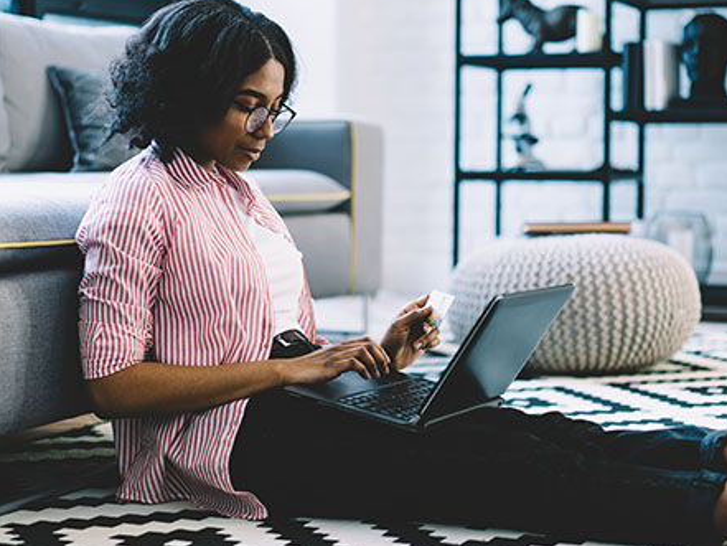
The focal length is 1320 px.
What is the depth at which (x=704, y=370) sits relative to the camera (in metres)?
3.05

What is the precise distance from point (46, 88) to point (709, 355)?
1.74 meters

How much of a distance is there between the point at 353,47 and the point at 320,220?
172cm

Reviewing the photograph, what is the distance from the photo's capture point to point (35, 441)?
91.4 inches

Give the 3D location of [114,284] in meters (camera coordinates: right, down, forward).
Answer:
(-0.32, 0.01, 1.69)

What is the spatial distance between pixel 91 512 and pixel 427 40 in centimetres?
334

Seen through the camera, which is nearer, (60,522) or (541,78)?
(60,522)

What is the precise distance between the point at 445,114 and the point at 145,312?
3.27 m

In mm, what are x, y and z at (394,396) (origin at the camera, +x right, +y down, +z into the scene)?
(42, 166, 1780)

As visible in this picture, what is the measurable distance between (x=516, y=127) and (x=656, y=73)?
0.74 meters

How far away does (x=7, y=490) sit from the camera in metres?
1.95

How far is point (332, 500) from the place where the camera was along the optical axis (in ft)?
5.70

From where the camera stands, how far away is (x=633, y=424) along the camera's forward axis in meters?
2.38

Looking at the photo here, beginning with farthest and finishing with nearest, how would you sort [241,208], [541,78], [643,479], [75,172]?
[541,78]
[75,172]
[241,208]
[643,479]

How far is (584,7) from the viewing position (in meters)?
4.27

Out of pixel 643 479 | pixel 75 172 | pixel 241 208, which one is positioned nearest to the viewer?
pixel 643 479

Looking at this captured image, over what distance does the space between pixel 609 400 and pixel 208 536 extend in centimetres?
118

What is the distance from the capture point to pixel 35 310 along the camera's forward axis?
1.76 meters

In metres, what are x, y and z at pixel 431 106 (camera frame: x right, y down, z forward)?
(0.25, -0.62, 4.88)

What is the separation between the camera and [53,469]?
210 centimetres

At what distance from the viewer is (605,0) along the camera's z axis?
4.23m

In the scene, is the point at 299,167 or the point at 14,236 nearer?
the point at 14,236
